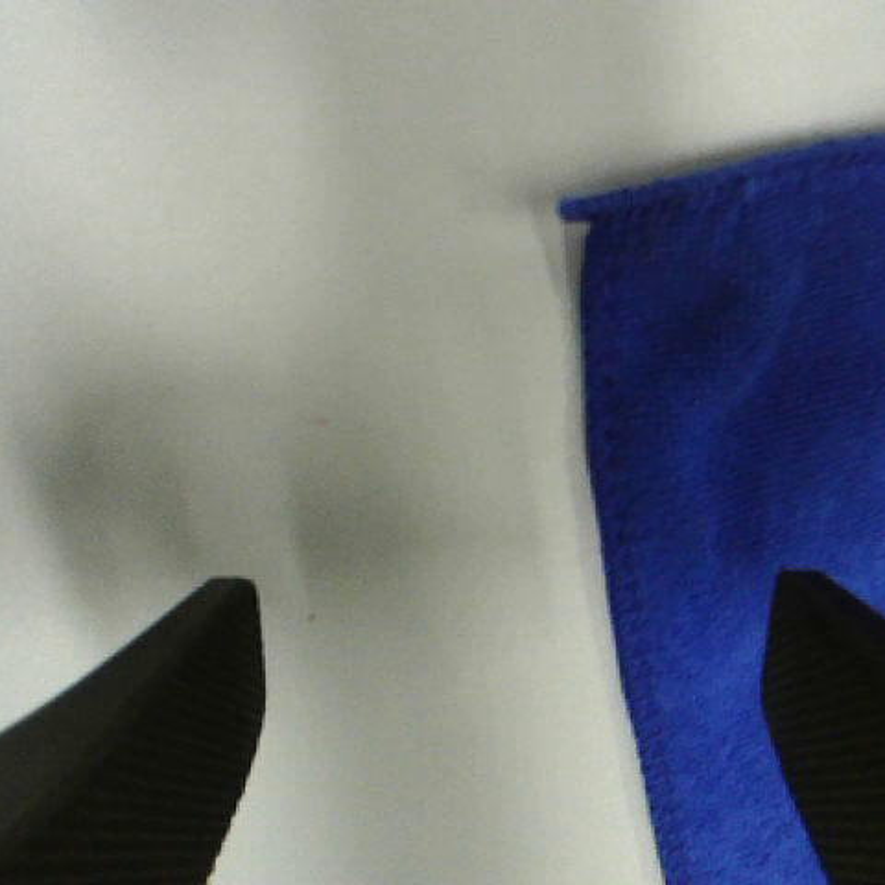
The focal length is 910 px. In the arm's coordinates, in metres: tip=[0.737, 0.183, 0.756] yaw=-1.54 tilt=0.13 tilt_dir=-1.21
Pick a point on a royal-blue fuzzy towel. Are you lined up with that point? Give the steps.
Royal-blue fuzzy towel: pixel (845, 336)
Where the gripper would land: (490, 553)
Gap right in the image ≈ 0.055 m
Gap up in the image ≈ 0.034 m
Image right, in the arm's axes = (cos(yaw), sin(yaw)) = (cos(-1.54), sin(-1.54)) = (0.031, -1.000)
Image up, in the arm's axes = (-sin(yaw), cos(yaw)) = (1.000, 0.031)
Move = gap right × image right + gap up × image up = 0.055 × (0.031, -1.000) + 0.034 × (1.000, 0.031) = (0.036, -0.054) m
Goal = tip + move = (0.737, 0.183) + (0.036, -0.054) = (0.773, 0.129) m
Length of the move = √(0.036² + (-0.054)²) = 0.065 m
Lined up (within 0.02 m)? 0.065 ≥ 0.02, so no
